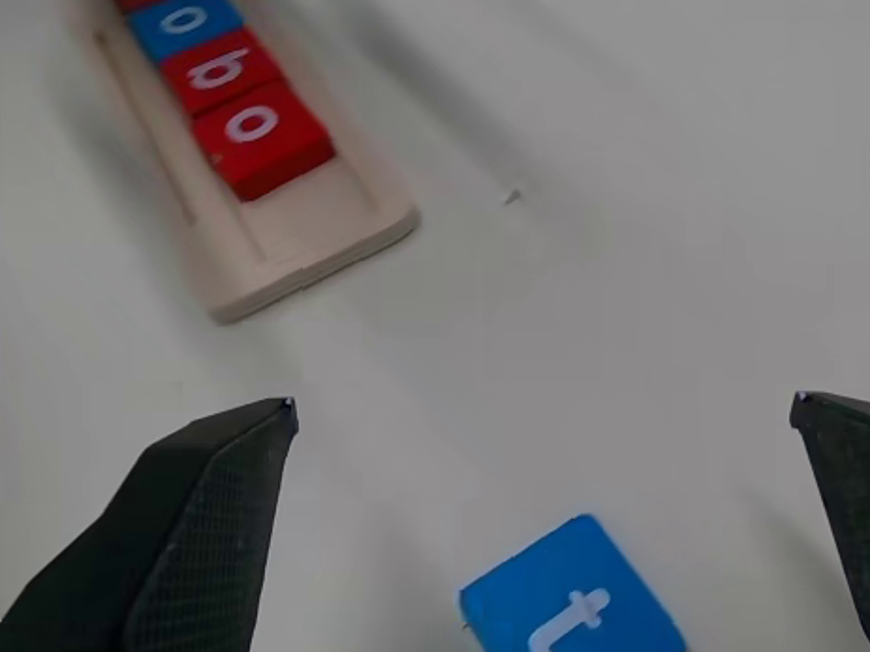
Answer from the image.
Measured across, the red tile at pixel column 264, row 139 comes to 32 millimetres.
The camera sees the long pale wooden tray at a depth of 204 millimetres.
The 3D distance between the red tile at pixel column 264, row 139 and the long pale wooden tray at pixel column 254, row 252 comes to 34 millimetres.
